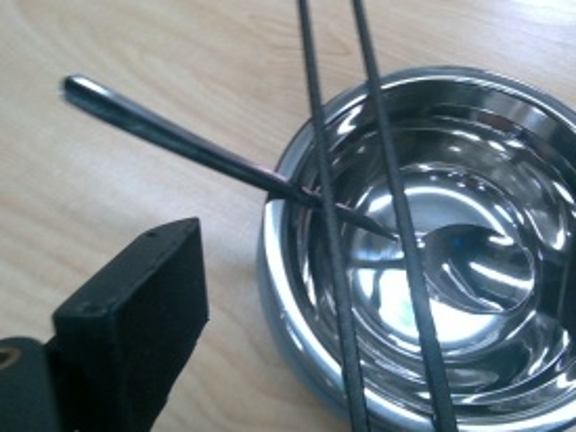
- est. distance the metal spoon at pixel (216,156) to the shiny metal bowl at pixel (476,196) (cm): 11.7
- the shiny metal bowl at pixel (476,196) camera distance (cm): 19.5
- depth reading for pixel (543,19) (cm): 24.3
- distance camera to the metal spoon at pixel (216,156) (cm): 14.9
- farther from viewpoint pixel (19,7) vs pixel (503,307): pixel (19,7)
- lens-to-pixel (313,401) distance (cm): 18.2
